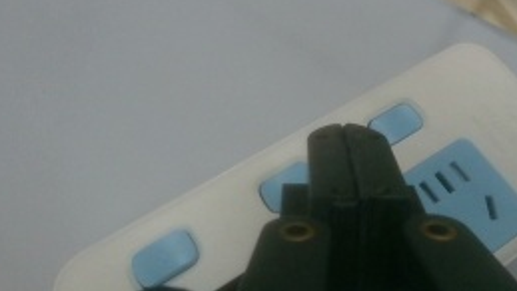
Knock the blue switch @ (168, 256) into the power strip: which way does the power strip go on camera, right or left?
=> Right.
If the blue switch tows the power strip behind it, which way is the pair heading in the image, left or right?
=> Left.
